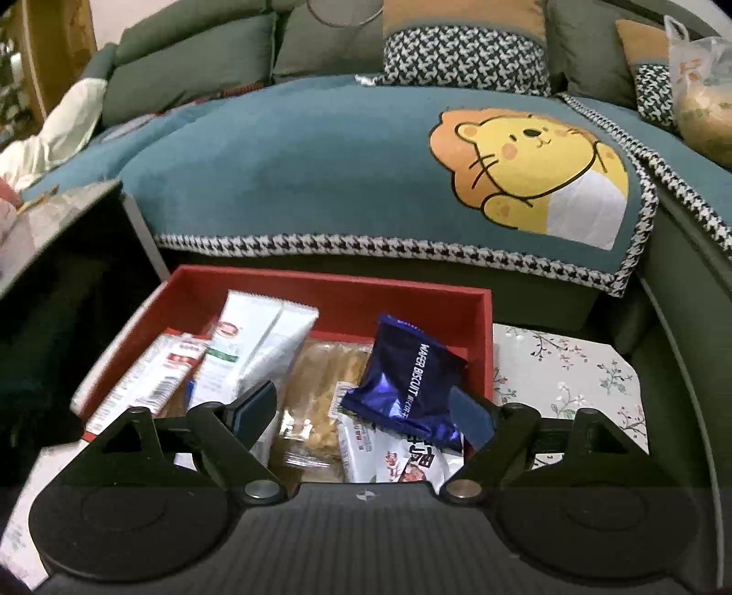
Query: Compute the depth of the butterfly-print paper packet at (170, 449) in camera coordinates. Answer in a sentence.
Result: I can't answer that: there isn't a butterfly-print paper packet in the photo.
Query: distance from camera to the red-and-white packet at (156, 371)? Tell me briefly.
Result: 22.6 centimetres from the camera.
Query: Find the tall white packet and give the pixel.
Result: (256, 338)
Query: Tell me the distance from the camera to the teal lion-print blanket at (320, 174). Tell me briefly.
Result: The teal lion-print blanket at (320, 174) sits about 35.7 centimetres away.
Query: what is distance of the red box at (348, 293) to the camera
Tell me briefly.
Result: That's 27.2 centimetres.
